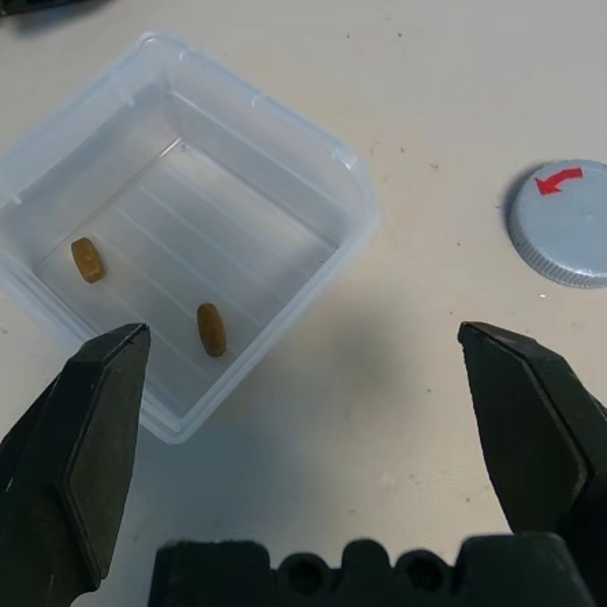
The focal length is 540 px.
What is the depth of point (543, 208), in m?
0.206
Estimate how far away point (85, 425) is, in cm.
8.6
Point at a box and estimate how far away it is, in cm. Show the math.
Position in the image: (40, 189)
Edges: (62, 108), (286, 328)
Span in the image = √((286 − 62)² + (328 − 108)²) = 314 px
True span ≈ 11.3 cm
Distance from the camera = focal length × true span ÷ span in the image = 540 × 11.3 ÷ 314 = 19.4 cm
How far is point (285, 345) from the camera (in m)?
0.202
